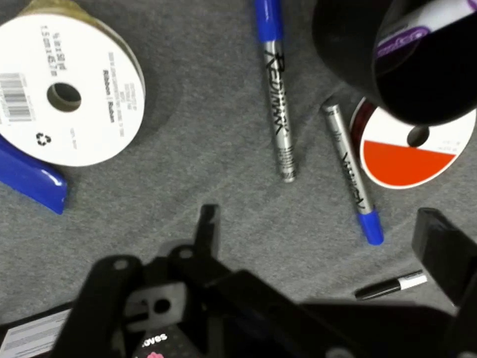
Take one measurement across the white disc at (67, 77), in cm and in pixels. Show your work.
Real size ≈ 10.5 cm
Endpoints: (15, 147), (107, 25)
Size in the image = √((107 - 15)² + (147 - 25)²) = 153 px
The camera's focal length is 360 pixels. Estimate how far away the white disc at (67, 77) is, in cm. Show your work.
Depth = focal length · real size / size in the image = 360 · 10.5 / 153 = 24.7 cm
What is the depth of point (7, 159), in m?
0.264
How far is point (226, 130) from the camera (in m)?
0.303
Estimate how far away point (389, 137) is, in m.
0.313
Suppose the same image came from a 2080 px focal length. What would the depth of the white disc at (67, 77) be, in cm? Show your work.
Depth = focal length · real size / size in the image = 2080 · 10.5 / 153 = 142.7 cm
